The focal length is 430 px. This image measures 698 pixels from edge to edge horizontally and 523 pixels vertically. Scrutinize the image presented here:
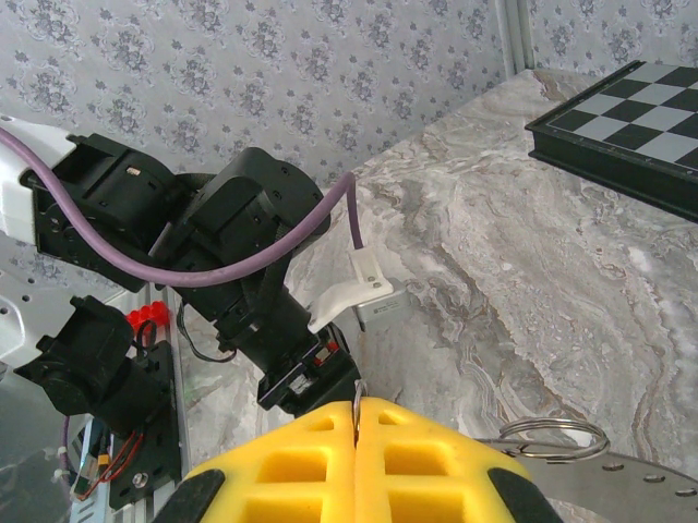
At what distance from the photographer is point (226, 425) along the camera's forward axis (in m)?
0.42

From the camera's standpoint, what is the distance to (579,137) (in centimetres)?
47.6

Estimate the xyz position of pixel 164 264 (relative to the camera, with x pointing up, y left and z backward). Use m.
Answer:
(-0.001, 0.114, -0.260)

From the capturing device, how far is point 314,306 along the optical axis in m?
0.33

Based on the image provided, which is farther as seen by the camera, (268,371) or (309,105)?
(309,105)

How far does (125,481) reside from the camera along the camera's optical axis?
40.3 centimetres

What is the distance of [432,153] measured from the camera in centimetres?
65.7

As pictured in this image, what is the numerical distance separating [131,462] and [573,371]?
41.6 cm

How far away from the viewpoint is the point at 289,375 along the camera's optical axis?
0.947 feet

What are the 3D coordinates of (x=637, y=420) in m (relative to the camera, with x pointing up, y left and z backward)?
(-0.108, -0.196, -0.288)

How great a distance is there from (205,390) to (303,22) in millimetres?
534

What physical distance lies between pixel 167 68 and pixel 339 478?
0.66 metres

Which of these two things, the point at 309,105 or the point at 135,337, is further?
the point at 309,105

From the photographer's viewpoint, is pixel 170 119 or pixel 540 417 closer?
pixel 540 417

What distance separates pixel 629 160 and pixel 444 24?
0.44 meters

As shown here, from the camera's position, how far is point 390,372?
1.287 feet

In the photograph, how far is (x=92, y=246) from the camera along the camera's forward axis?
9.15 inches
